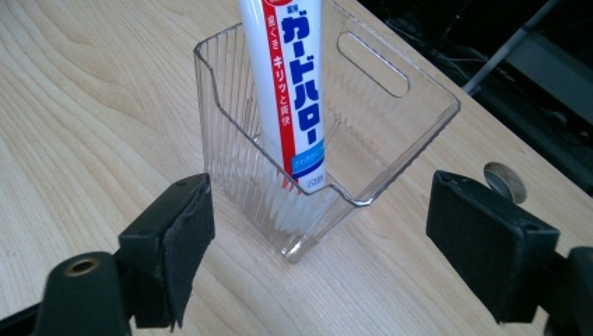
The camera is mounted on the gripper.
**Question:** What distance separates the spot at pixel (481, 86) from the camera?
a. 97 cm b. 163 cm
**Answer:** b

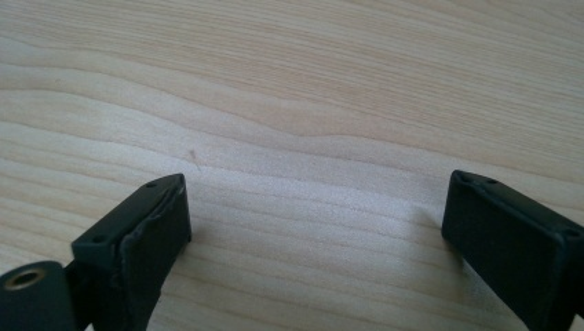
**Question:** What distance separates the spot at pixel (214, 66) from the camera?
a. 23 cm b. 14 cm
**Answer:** b

